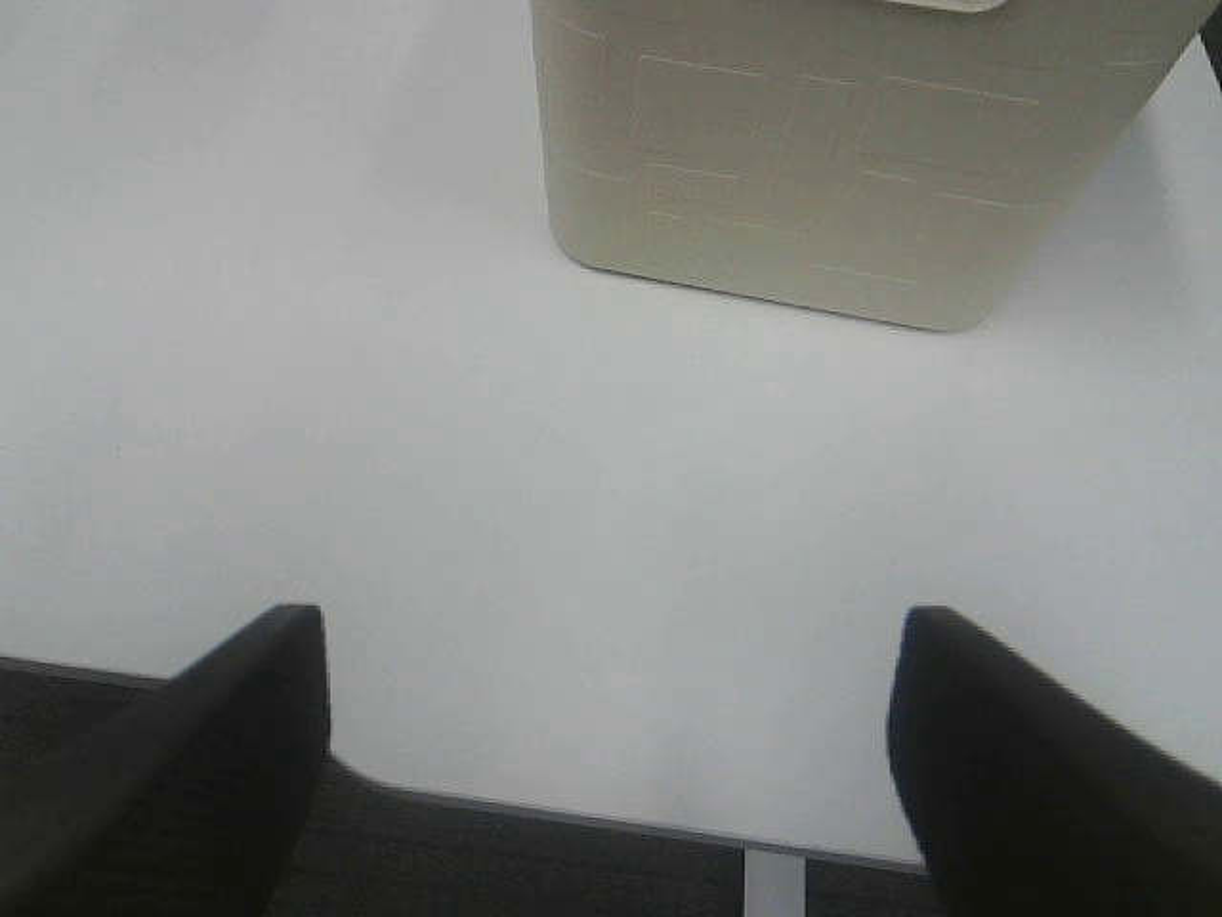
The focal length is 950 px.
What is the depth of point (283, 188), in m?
0.508
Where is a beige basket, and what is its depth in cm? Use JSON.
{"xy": [860, 157], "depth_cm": 38.6}
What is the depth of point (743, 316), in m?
0.479
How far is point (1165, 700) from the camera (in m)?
0.375
